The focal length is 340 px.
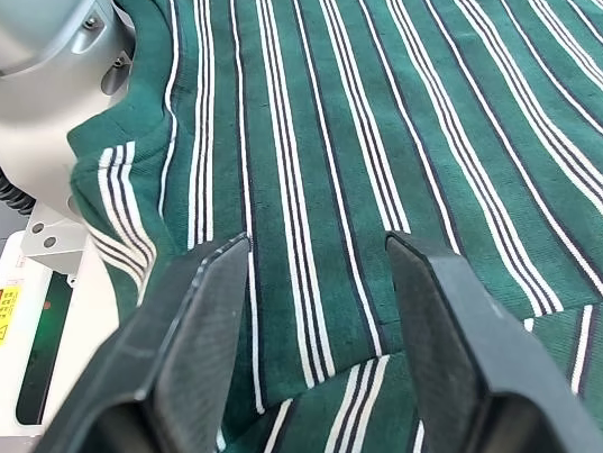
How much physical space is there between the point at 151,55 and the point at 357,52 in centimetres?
11.2

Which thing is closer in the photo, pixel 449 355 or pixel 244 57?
pixel 449 355

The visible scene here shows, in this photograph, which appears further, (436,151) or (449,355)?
(436,151)

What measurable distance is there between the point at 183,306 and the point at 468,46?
205 millimetres

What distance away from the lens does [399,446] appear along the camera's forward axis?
0.097m

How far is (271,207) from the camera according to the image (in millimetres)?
144

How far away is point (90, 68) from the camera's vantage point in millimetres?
165

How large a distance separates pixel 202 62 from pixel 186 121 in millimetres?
48

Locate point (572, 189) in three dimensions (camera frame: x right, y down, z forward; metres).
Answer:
(0.109, -0.015, 0.136)

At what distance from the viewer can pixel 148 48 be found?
0.188 meters

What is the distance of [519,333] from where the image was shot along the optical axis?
59mm

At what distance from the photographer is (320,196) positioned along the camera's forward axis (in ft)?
0.478

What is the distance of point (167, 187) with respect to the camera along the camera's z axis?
14.4cm

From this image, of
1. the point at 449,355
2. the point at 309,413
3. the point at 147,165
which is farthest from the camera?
the point at 147,165

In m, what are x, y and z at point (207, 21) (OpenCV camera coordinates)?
(-0.058, -0.125, 0.213)

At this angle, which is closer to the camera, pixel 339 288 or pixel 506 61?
pixel 339 288

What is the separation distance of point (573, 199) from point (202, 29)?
21.2 cm

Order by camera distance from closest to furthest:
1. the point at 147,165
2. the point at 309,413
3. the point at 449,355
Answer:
1. the point at 449,355
2. the point at 309,413
3. the point at 147,165

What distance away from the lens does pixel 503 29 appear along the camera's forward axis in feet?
0.640

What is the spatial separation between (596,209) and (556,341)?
57mm

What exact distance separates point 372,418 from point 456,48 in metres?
0.191

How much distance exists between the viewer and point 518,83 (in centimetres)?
17.1

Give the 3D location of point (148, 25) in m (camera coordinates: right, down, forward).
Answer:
(-0.087, -0.115, 0.199)
